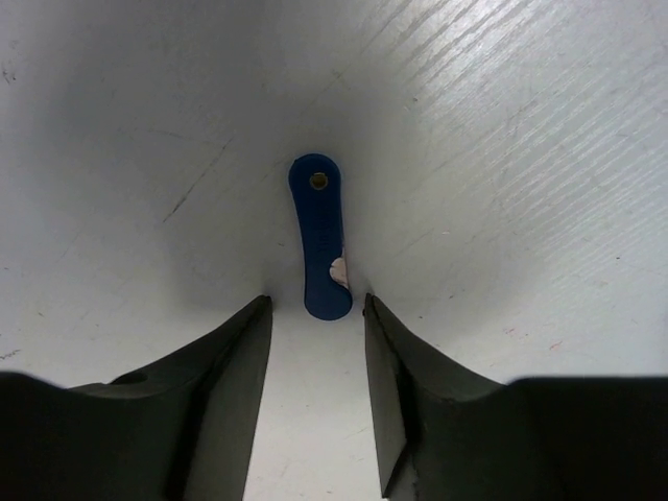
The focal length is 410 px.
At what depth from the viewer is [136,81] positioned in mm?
104

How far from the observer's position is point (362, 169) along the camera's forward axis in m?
0.118

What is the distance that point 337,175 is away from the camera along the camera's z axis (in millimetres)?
118

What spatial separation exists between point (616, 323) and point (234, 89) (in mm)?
158

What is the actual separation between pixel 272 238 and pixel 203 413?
7.2cm

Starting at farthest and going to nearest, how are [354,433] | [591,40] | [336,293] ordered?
[354,433], [336,293], [591,40]

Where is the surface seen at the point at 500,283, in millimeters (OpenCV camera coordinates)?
(58, 9, 143)

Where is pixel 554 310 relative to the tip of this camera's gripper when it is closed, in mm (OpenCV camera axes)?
(88, 3, 1)

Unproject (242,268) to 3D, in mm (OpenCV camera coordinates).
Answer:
(-31, 4, 141)

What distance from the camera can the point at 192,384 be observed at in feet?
0.223

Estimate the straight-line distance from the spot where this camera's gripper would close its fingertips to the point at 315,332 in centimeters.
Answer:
1.6

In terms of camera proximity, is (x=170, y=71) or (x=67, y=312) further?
(x=67, y=312)

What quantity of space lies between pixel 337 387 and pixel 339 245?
0.079 metres

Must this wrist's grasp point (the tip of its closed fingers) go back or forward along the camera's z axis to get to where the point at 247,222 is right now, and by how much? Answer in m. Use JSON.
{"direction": "back", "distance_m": 0.020}

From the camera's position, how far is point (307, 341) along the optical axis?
163mm

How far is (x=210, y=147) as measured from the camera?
11.5cm

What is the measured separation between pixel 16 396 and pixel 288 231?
0.100m

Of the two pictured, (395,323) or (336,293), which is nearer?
(395,323)

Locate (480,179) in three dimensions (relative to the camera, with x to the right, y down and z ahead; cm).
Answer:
(4.3, -2.3, 11.9)

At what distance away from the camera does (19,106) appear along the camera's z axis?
0.108 metres

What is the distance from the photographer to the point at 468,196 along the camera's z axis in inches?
4.83

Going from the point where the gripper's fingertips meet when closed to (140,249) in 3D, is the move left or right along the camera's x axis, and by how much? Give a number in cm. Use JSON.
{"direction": "left", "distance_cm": 5.9}

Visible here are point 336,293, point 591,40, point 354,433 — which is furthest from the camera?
point 354,433

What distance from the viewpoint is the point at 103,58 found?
0.101 meters

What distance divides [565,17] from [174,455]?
120 millimetres

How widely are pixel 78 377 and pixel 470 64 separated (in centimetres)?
19.6

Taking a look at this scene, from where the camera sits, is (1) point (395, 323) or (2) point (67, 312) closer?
(1) point (395, 323)
